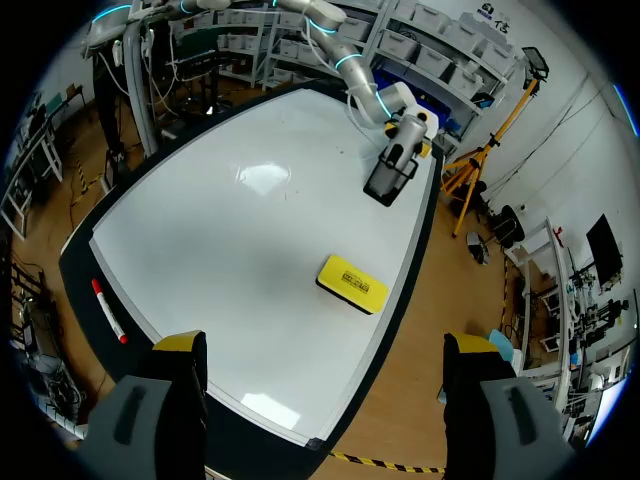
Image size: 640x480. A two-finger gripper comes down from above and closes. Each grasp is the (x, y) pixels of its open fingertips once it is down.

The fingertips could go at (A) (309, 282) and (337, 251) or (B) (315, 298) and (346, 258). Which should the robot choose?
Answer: B

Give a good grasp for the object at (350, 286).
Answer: [[324, 303], [344, 256]]

